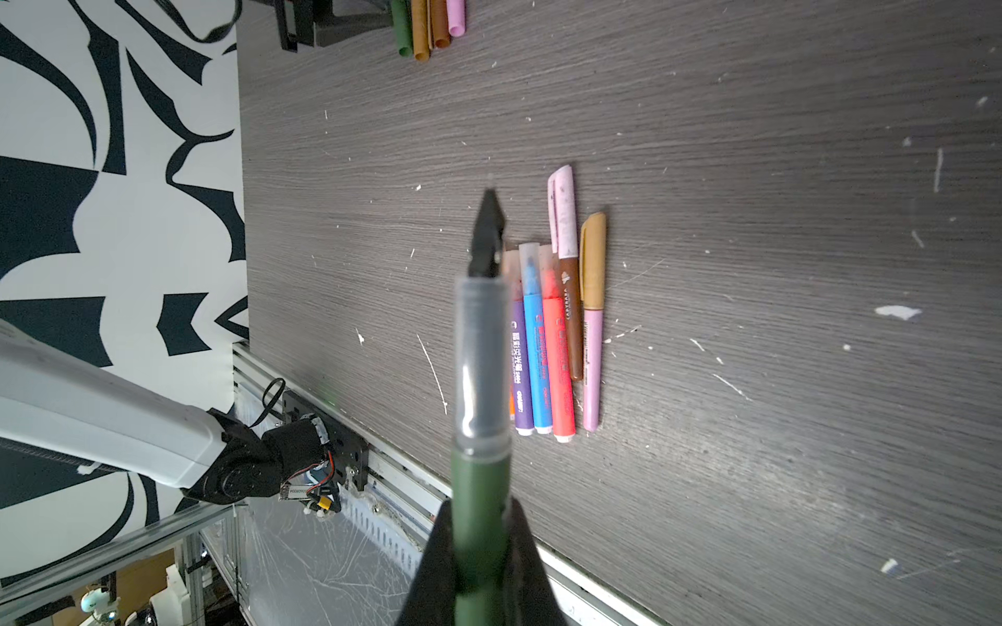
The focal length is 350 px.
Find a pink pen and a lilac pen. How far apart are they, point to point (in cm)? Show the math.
Pink pen: at (593, 231), depth ≈ 22.6 cm
Lilac pen: at (523, 366), depth ≈ 26.6 cm
Difference in the image plane ≈ 9.6 cm
Depth difference = 26.6 - 22.6 = 4.0 cm
Total distance = √(difference in the image plane² + depth difference²) = √(9.6² + 4.0²) = 10.4 cm
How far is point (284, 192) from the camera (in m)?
0.486
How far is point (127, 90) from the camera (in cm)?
49.5
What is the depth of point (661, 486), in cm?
22.8
